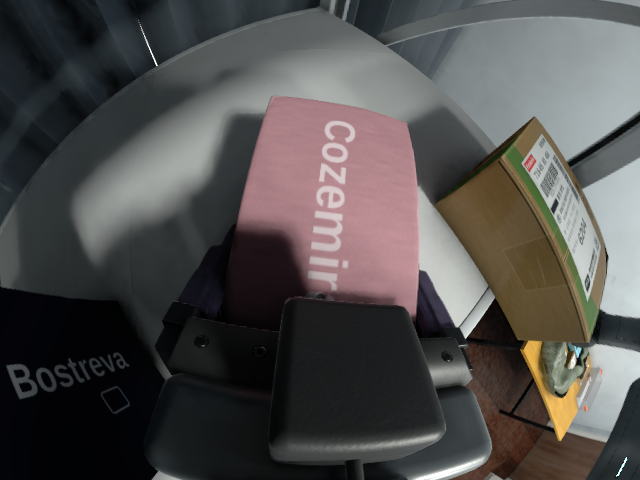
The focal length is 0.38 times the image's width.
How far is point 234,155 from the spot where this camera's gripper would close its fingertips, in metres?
0.12

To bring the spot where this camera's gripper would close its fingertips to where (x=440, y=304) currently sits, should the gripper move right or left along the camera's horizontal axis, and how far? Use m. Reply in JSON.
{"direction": "right", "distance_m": 0.060}

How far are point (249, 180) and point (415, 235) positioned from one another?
83 mm

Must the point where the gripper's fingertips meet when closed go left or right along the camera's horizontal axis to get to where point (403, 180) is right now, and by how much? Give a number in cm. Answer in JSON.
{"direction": "right", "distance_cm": 4.4}

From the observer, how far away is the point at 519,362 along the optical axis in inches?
59.72

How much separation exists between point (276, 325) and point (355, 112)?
0.12 metres

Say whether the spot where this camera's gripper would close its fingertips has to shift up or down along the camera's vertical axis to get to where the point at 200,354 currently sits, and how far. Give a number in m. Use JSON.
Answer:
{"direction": "down", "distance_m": 0.025}

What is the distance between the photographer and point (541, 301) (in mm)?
143

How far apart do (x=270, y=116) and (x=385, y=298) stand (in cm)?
11.0

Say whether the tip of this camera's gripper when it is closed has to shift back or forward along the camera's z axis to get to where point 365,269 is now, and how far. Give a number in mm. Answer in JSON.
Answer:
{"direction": "back", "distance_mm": 54}

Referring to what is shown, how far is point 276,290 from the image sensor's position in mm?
97

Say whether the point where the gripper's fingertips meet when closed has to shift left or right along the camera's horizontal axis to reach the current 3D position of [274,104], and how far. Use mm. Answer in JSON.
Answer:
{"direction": "left", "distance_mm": 25}

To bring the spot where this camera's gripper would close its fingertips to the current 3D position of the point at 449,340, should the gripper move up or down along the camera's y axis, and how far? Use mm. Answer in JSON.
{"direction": "down", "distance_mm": 29}

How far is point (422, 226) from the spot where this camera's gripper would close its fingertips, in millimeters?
107

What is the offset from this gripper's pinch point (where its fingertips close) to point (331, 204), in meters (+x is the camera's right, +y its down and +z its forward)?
(0.006, -0.024, -0.049)

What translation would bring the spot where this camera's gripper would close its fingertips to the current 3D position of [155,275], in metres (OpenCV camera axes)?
(-0.136, 0.022, 0.010)

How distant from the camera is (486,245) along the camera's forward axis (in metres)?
0.18

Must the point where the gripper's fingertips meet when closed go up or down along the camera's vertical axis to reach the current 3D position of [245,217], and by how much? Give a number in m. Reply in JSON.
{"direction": "up", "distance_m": 0.017}

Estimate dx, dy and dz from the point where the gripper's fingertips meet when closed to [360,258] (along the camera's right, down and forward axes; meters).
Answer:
(0.018, 0.001, -0.053)

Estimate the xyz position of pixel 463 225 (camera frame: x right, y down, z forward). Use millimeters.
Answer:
(128, -13, 190)
